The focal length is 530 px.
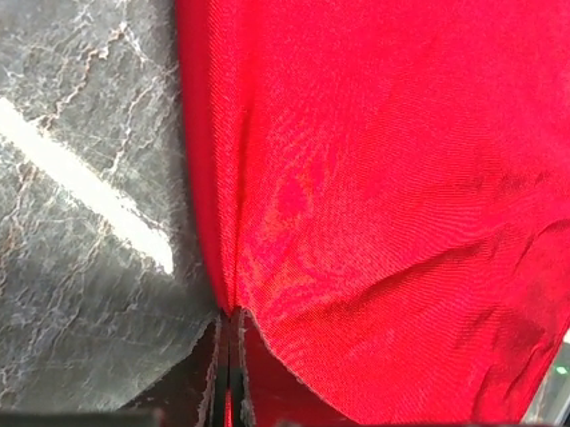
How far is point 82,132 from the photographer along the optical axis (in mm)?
115

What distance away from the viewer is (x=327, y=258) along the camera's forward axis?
0.17 m

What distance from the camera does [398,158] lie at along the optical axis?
7.48 inches

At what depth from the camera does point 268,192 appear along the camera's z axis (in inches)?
5.93

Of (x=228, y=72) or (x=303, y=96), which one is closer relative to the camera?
(x=228, y=72)

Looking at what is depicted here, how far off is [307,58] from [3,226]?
9.4 centimetres

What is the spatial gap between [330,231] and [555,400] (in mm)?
263

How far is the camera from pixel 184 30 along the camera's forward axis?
4.97 inches

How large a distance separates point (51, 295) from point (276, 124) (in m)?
0.07

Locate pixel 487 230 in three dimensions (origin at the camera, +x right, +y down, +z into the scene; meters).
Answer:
(0.088, 0.008, 0.237)

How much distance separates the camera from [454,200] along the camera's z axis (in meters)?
0.22

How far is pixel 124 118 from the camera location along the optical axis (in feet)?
0.40

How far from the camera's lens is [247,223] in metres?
0.15

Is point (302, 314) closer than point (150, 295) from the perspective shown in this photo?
No

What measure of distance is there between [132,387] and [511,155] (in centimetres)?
18.8

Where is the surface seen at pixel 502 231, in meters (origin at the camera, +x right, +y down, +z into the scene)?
(0.098, 0.009, 0.245)

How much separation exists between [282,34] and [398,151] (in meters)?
0.07

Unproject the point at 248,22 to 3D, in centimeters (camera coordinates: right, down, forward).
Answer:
(-0.9, -4.9, 13.7)

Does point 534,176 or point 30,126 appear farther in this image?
point 534,176

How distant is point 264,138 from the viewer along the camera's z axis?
5.79 inches

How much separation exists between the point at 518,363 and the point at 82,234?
0.26m

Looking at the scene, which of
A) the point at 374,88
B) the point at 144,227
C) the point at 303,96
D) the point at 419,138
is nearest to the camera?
the point at 144,227

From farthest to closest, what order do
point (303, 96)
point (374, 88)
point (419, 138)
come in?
point (419, 138) → point (374, 88) → point (303, 96)
